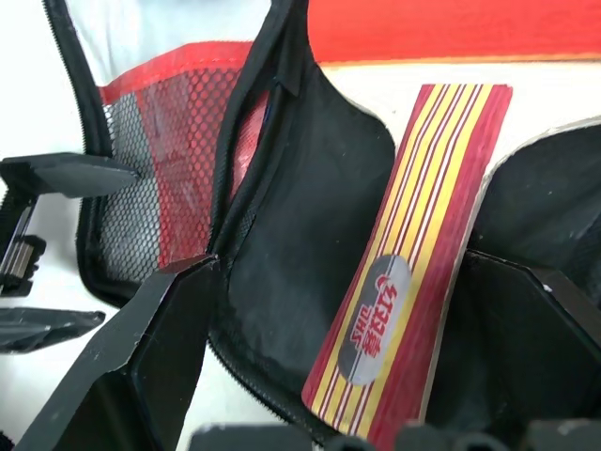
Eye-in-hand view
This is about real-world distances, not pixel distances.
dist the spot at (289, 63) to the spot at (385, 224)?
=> About 0.068 m.
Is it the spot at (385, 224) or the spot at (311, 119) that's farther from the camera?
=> The spot at (311, 119).
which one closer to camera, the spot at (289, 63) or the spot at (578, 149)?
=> The spot at (578, 149).
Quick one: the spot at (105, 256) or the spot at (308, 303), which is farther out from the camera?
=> The spot at (105, 256).
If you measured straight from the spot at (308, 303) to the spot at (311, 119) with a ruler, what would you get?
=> About 0.063 m.
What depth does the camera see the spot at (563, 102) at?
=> About 0.088 m.
